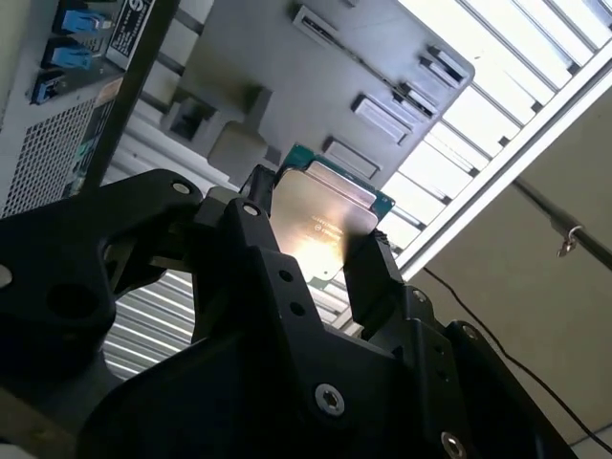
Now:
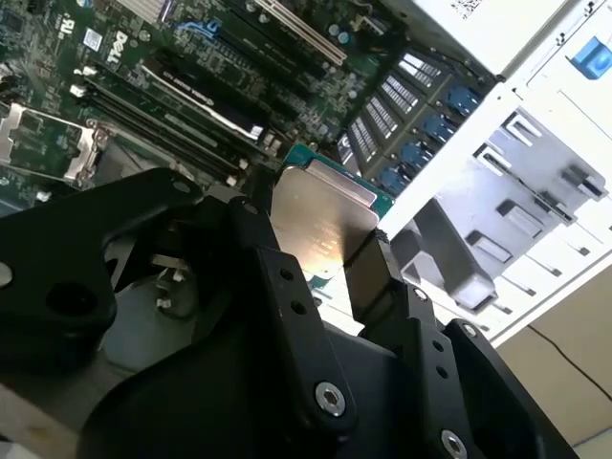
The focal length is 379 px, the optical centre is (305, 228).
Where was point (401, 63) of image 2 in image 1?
out of view
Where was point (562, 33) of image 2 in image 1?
out of view
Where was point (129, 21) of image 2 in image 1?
out of view
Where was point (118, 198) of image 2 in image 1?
on the gripper
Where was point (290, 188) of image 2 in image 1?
moved
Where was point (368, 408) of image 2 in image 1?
on the gripper
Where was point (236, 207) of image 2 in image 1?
on the gripper
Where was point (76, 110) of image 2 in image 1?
out of view
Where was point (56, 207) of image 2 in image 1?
on the gripper
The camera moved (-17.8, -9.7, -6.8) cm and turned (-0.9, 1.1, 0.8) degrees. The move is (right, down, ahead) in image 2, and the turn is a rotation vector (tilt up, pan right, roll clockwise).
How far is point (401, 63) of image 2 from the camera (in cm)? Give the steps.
Same point in image 1: out of view, so can't triangulate
Depth by eye ≈ 29.8 cm
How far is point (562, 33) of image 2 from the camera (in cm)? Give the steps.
Same point in image 1: out of view, so can't triangulate
Depth by eye ≈ 17.2 cm
